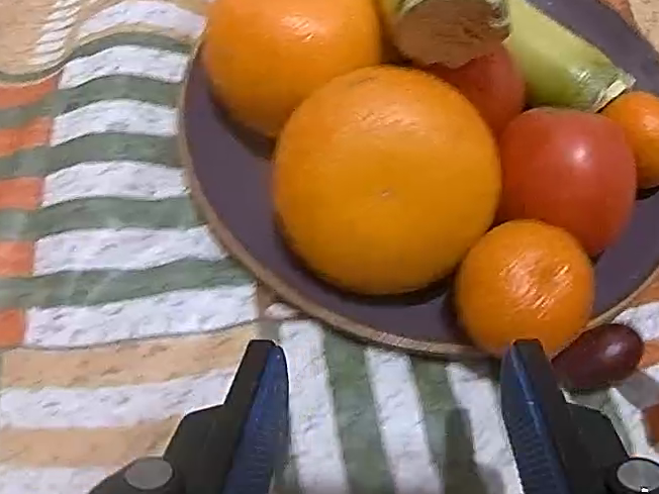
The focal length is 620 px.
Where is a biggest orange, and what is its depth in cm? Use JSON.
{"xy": [387, 179], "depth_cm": 15.7}
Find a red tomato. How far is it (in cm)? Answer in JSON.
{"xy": [567, 165], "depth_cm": 17.4}
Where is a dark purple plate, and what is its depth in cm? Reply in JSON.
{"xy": [230, 170], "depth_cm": 19.7}
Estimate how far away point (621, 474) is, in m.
0.07
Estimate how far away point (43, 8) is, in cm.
23.6
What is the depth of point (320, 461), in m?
0.15
